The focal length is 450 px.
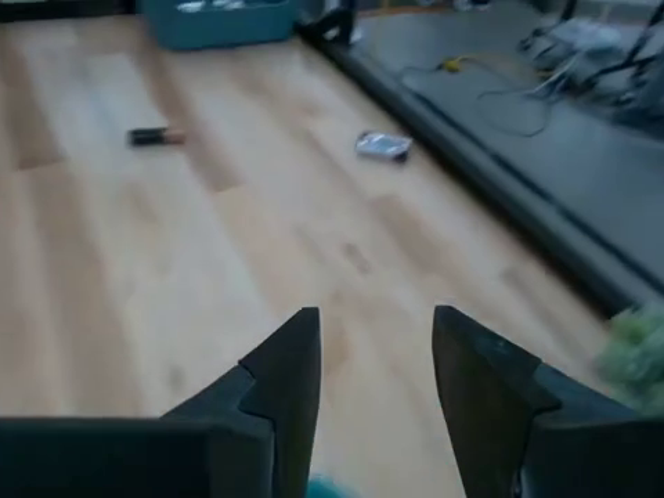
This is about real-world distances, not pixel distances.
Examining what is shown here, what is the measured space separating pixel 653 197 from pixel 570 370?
212.2 cm

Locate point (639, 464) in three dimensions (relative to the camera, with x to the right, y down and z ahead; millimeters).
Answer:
(29, 20, 41)

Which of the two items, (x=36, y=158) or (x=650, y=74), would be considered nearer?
(x=36, y=158)

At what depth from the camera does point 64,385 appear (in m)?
0.254

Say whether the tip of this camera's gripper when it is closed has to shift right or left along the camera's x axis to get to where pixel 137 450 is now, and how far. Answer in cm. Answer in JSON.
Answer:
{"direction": "left", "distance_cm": 2.5}

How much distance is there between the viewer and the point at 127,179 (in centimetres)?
37.6

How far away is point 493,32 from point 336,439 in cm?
344.4

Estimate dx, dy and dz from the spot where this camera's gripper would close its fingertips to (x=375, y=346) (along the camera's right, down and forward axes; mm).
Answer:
(19, 47, 192)

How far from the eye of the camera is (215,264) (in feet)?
1.076

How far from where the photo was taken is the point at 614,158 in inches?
85.45

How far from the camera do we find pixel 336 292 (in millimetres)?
327

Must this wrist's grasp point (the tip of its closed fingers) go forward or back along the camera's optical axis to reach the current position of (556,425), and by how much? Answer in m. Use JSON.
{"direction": "back", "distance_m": 0.054}

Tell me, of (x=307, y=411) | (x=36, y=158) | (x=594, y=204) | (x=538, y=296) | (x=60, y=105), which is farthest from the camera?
(x=594, y=204)

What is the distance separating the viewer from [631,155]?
87.09 inches

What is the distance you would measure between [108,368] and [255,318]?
0.306ft

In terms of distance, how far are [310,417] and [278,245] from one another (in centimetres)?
26.6

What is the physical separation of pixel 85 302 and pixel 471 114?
2.273 meters

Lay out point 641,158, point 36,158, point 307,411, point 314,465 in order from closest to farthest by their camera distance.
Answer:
1. point 307,411
2. point 314,465
3. point 36,158
4. point 641,158

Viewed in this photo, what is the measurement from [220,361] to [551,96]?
2.782m

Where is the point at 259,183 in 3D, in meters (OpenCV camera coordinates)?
(-0.064, -0.058, 0.397)

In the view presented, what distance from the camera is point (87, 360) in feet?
0.874

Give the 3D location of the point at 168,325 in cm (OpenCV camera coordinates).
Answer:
(-10.7, 5.0, 28.9)

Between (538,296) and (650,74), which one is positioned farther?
(650,74)

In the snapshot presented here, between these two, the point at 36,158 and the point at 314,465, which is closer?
the point at 314,465

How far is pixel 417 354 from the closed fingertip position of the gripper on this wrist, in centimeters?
20.5

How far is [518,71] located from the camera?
2.709m

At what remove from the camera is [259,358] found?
0.249ft
